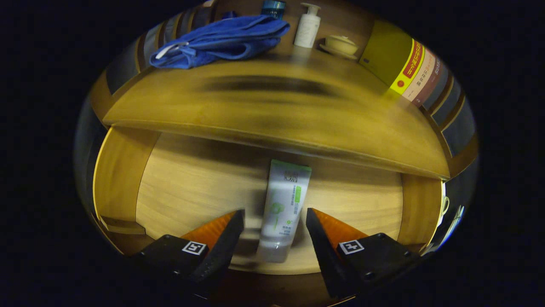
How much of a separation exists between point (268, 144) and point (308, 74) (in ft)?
0.34

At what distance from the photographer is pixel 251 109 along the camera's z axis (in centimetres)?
7.9

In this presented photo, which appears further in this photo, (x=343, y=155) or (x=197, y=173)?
(x=197, y=173)

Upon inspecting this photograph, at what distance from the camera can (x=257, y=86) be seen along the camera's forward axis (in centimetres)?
9.1

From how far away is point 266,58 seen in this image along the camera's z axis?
12.8cm

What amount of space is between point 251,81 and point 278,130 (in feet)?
0.20

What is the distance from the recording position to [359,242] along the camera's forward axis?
0.06 metres

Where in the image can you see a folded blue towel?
(221, 40)

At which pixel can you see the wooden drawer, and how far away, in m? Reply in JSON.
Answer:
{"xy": [187, 187], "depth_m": 0.144}

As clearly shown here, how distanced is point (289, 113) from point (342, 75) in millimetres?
127

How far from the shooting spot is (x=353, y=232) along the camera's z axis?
8.3cm

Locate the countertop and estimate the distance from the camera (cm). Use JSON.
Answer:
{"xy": [273, 111], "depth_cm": 7.9}

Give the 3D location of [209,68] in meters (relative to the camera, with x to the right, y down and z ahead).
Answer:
(-0.072, -0.113, 0.106)

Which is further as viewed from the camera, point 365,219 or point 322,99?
point 365,219

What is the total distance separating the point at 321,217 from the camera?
0.387 ft

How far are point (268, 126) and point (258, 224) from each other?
0.13m

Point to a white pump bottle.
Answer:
(307, 26)

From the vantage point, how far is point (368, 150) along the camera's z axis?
74mm

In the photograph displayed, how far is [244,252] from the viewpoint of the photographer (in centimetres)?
12.6

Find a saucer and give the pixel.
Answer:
[333, 52]

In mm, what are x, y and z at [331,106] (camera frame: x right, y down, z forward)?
(40, -44, 89)

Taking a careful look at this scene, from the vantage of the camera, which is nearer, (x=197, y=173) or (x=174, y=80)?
(x=174, y=80)
